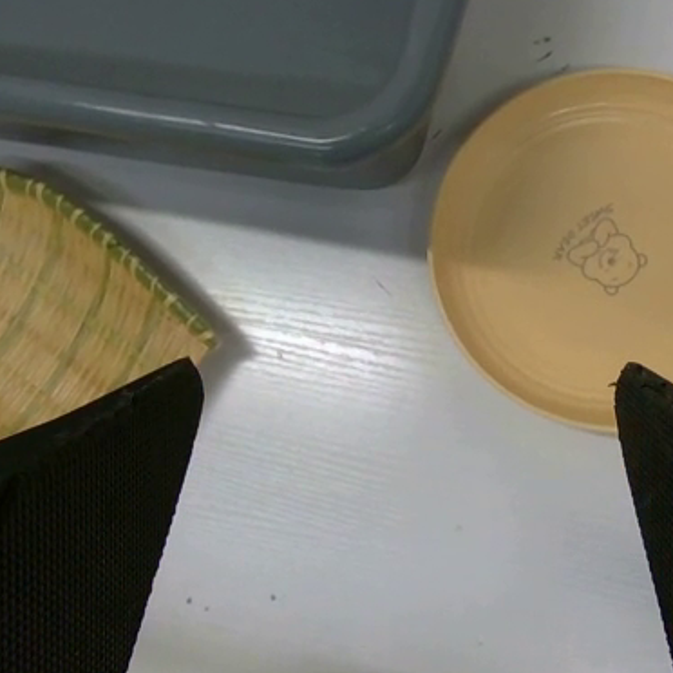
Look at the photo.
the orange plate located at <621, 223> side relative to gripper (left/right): right
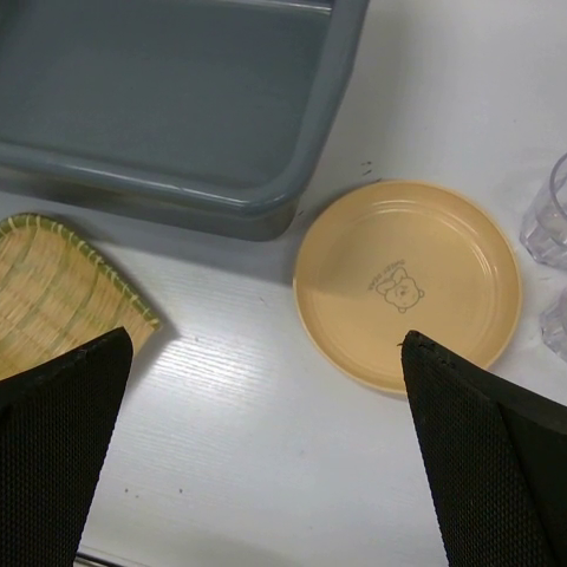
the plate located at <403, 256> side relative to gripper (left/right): right
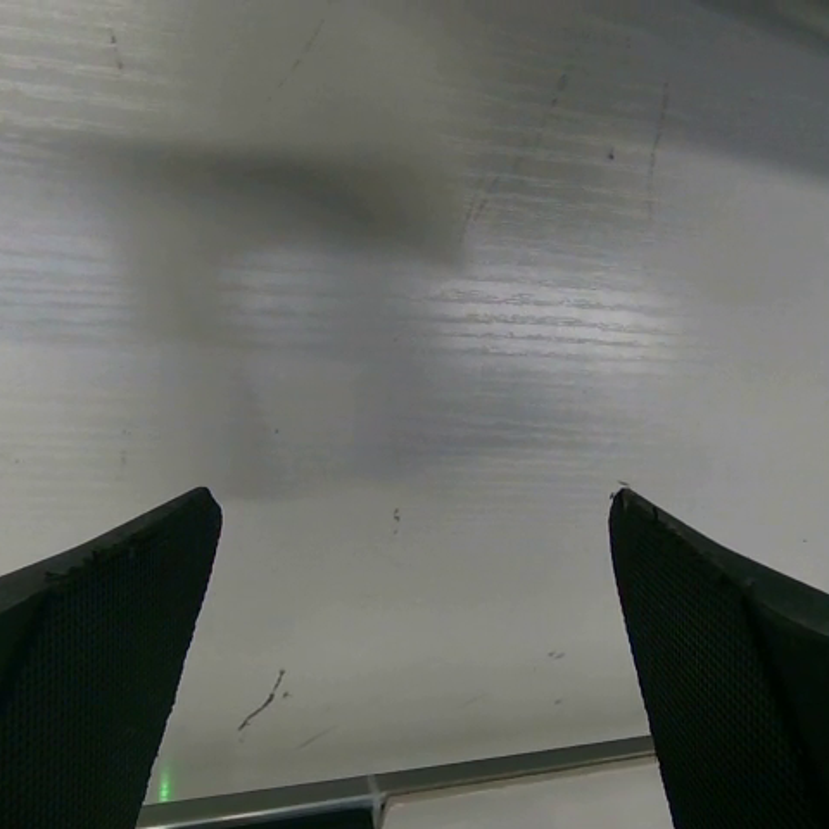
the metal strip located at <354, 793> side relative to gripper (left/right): left
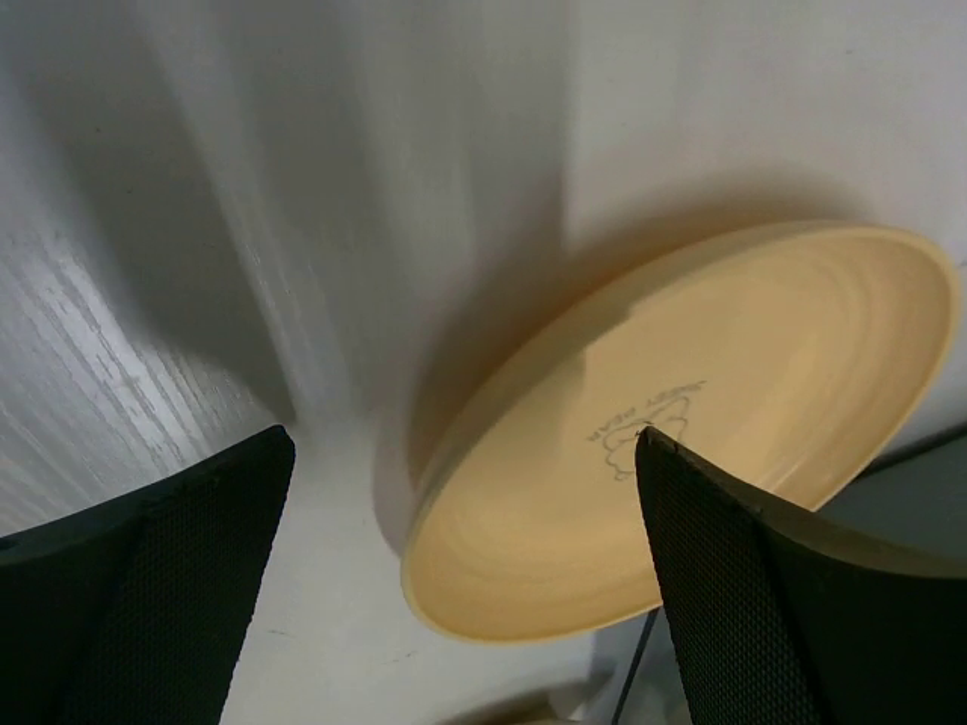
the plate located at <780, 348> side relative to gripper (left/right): right
